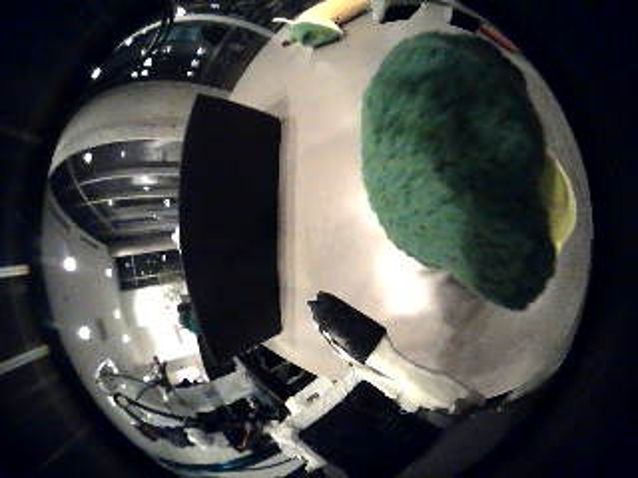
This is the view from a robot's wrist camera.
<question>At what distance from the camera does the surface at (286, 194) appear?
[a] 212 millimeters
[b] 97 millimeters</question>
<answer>a</answer>
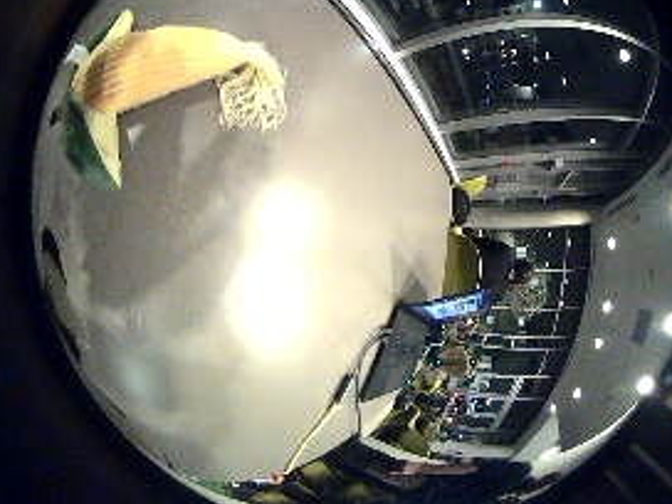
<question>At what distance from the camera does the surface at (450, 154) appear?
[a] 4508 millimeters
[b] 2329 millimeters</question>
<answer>b</answer>
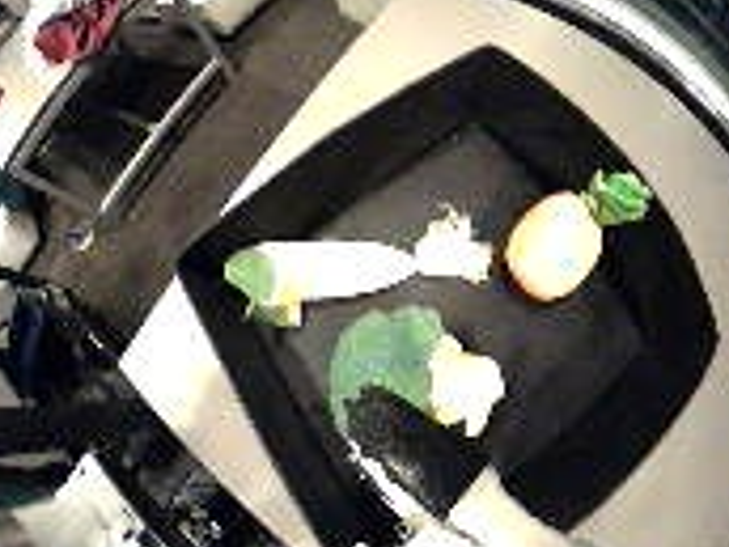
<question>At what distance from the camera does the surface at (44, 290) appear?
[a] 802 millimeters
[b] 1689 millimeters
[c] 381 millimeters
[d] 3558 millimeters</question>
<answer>a</answer>
